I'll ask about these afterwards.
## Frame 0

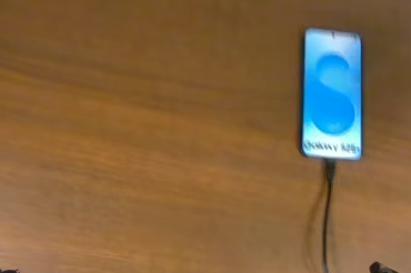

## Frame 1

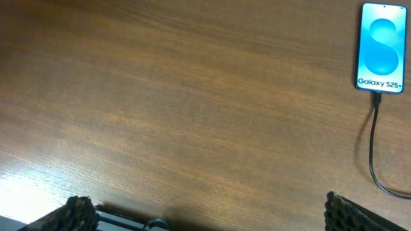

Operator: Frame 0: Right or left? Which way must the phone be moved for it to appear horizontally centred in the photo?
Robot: left
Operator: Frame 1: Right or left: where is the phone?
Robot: right
